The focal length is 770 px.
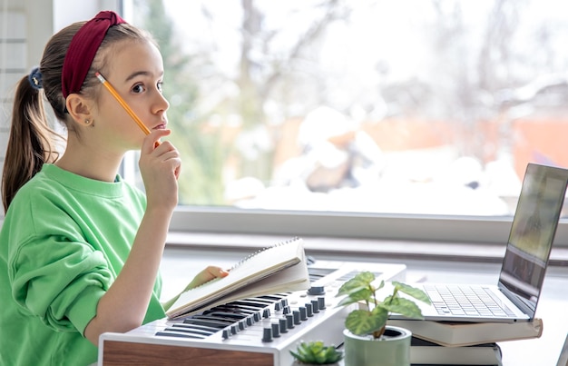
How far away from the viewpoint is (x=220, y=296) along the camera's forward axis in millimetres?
1083

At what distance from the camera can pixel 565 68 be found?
2020 millimetres

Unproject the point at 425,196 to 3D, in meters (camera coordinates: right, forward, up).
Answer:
(0.39, 2.16, -0.04)

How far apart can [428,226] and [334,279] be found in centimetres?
81

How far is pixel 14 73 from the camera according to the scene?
83.7 inches

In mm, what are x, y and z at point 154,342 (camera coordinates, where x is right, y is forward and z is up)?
(-159, 954, -197)

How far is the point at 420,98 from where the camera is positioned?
6.95 feet

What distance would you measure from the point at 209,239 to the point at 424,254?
23.6 inches

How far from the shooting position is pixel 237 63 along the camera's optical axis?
2.25 meters

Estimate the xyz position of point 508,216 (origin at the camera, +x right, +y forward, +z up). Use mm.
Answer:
(607, 2094, -91)

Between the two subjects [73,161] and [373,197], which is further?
[373,197]

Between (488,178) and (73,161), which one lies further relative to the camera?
(488,178)

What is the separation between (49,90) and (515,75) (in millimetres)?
1241

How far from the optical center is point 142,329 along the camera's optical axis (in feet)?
3.32

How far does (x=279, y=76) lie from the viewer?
7.27 feet

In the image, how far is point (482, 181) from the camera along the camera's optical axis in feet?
6.88

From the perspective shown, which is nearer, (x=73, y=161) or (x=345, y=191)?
(x=73, y=161)

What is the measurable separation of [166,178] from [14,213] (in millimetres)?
254

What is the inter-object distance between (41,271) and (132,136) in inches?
11.8

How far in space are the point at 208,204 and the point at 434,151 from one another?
26.9 inches

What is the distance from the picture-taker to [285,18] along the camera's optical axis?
7.22 ft
